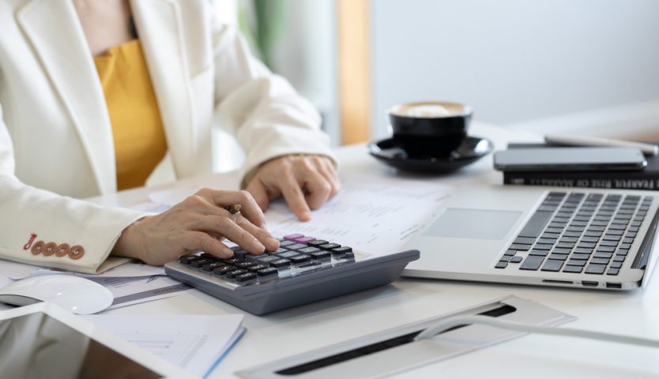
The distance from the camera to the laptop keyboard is 1.1m.
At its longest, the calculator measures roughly 0.2m.
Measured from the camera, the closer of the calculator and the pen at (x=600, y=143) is the calculator.
